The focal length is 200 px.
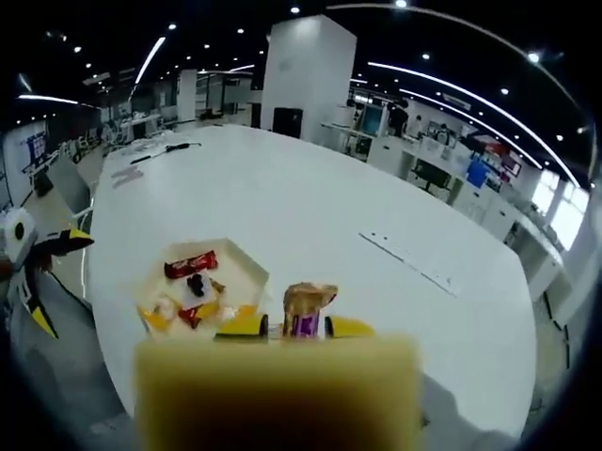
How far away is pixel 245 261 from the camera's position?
1.037 feet

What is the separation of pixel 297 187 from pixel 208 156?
0.49 metres

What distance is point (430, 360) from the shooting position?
0.703 feet

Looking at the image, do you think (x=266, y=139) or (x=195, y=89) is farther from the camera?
(x=195, y=89)

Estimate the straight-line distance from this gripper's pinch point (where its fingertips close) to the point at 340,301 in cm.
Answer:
20.0

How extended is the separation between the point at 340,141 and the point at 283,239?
3.25 metres

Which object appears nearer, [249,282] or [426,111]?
[249,282]

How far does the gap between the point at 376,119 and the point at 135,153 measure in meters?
2.31

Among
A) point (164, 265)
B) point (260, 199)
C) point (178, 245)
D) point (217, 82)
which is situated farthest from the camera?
point (217, 82)

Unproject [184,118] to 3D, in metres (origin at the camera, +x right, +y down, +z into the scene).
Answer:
(-3.333, -3.245, 4.486)

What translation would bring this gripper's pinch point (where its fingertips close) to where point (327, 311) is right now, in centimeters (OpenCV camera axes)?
(3.5, 7.4, 16.2)

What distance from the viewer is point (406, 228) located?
0.52m

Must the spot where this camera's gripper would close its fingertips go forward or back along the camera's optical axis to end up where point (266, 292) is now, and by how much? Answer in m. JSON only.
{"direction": "forward", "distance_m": 0.177}

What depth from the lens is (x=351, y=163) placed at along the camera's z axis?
0.93m

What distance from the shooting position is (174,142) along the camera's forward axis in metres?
1.00

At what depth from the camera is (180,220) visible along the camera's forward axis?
0.41 m

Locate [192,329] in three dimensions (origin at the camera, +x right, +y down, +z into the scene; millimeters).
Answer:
(-146, 139, 221)

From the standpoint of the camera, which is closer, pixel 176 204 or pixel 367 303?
pixel 367 303

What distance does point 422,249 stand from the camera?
445mm

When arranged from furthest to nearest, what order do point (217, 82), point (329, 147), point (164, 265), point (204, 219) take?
point (217, 82) → point (329, 147) → point (204, 219) → point (164, 265)

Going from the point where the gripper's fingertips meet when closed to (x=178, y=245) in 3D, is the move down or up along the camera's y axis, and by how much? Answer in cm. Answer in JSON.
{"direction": "up", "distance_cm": 2.6}

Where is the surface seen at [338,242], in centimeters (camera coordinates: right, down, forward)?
(8.7, 3.0, 42.7)

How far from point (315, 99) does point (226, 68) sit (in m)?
4.45

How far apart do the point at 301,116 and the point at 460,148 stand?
2.13 m

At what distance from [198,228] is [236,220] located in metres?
0.09

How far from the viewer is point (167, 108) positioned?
3.93 meters

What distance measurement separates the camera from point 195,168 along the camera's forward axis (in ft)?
2.19
